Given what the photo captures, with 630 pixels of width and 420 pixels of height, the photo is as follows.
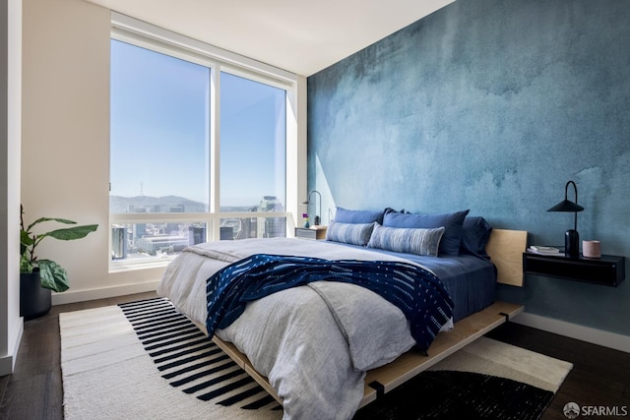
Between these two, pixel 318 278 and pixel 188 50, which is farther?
pixel 188 50

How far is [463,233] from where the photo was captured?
2.92m

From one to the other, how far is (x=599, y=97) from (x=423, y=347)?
2.32 meters

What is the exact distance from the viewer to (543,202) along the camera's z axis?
2693 mm

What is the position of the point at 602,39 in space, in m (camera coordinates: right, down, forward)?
(2.17, -1.28, 2.41)

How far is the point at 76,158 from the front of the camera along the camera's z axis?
3340 mm

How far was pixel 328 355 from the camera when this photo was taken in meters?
1.42

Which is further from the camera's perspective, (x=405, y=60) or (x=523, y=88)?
(x=405, y=60)

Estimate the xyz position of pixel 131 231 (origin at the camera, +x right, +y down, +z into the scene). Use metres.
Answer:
(-2.20, 0.26, 3.83)

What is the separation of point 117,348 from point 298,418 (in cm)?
168

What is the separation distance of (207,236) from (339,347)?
3.35 m

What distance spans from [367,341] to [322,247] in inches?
52.7

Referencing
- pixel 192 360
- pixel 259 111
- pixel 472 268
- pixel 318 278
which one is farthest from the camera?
pixel 259 111

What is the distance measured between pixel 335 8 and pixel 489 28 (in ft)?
5.06

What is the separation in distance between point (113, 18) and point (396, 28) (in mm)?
3196

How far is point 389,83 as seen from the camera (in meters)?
3.95

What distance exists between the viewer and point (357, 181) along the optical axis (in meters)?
4.38

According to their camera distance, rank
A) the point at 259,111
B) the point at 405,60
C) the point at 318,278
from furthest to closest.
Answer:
the point at 259,111
the point at 405,60
the point at 318,278

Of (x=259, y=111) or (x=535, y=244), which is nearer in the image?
(x=535, y=244)

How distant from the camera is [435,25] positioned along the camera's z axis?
136 inches

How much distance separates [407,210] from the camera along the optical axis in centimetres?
374

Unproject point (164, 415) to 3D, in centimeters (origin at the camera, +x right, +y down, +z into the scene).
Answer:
(-73, 100, 156)

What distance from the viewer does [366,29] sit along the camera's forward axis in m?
3.79
